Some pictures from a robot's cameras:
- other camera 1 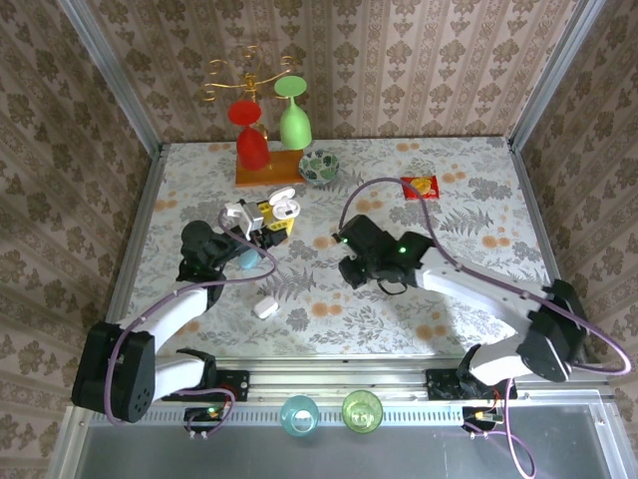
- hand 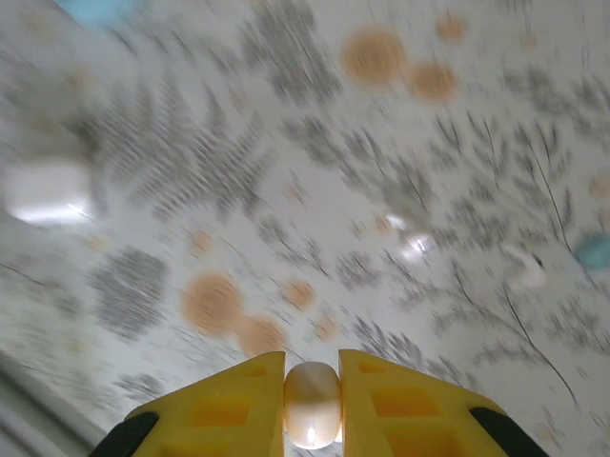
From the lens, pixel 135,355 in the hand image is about 0.248 m away.
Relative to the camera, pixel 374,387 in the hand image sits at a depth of 0.071 m.
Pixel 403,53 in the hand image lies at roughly 0.244 m from the camera.
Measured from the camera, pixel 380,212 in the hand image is 0.237 m away.
